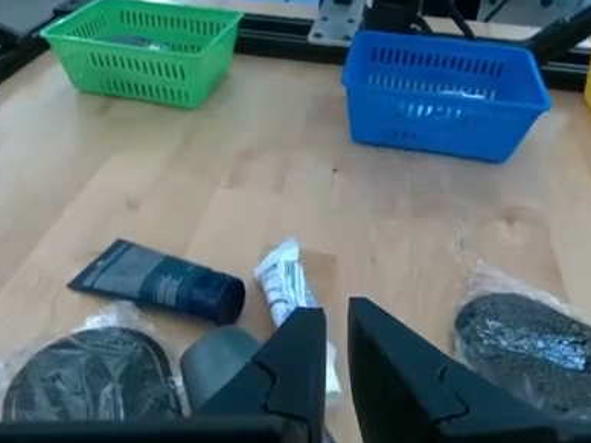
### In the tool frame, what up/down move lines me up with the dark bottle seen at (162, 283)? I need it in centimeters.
The up/down move of the end effector in its own frame that lines it up with the dark bottle seen at (162, 283) is 6.2 centimeters down.

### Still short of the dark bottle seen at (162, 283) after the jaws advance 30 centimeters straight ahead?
No.

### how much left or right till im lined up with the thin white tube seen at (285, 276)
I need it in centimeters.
The left/right displacement of the thin white tube seen at (285, 276) relative to the tool tip is 1.1 centimeters left.

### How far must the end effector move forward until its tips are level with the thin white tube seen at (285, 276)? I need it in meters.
To be level with the thin white tube seen at (285, 276), the gripper must still advance 0.144 meters.

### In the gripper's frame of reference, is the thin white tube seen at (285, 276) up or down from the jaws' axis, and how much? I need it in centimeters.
For the arm to point straight at the thin white tube seen at (285, 276), its up/down shift in the end effector's frame is 5.9 centimeters down.

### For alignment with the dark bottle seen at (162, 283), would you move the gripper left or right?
Horizontally, the dark bottle seen at (162, 283) is offset from the gripper to the left.

